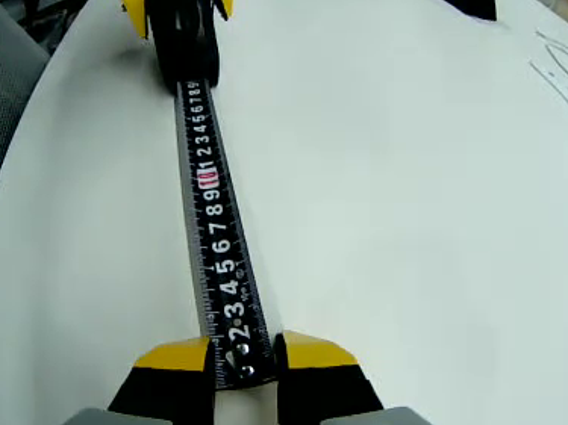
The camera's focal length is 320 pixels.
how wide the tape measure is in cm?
~2.5 cm
